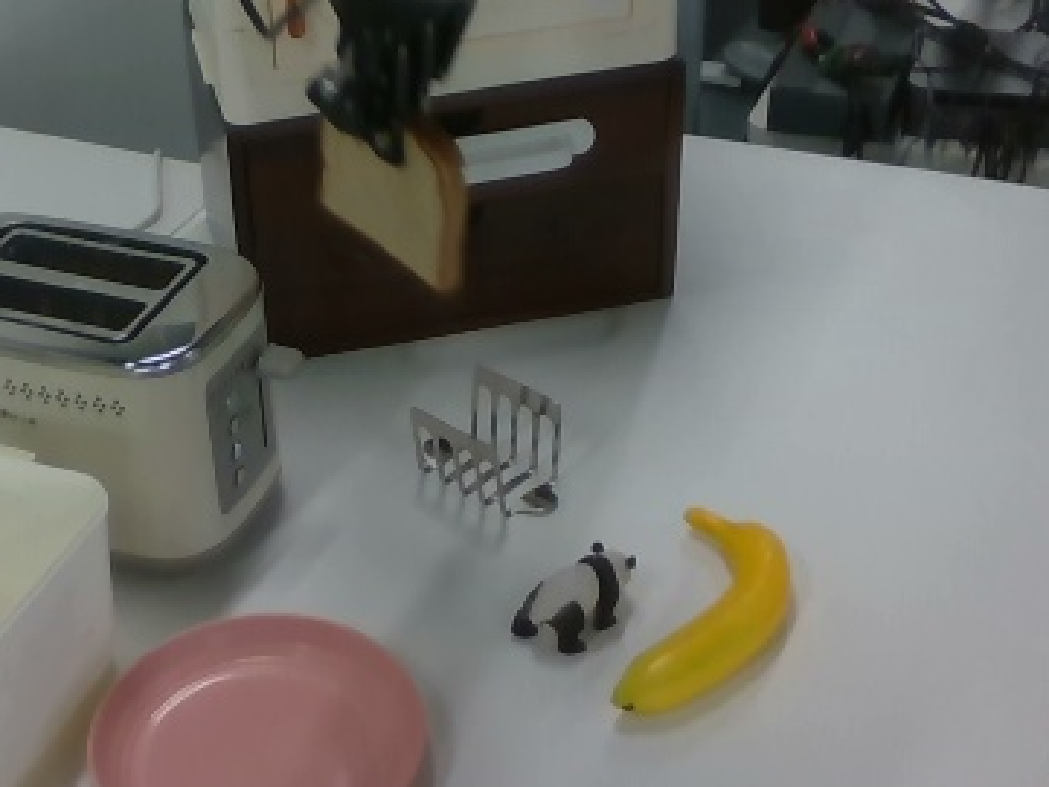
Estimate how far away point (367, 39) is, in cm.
99.6
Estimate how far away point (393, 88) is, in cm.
103.4
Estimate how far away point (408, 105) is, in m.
1.078
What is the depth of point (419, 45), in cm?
103.5
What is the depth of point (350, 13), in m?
0.986
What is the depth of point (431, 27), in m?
1.024
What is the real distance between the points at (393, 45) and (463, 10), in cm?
7.2
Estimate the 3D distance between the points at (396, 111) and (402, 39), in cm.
5.7
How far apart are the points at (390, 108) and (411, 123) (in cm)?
4.2
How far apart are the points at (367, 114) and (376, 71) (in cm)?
2.7
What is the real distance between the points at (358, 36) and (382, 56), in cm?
2.5
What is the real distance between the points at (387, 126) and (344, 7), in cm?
10.2
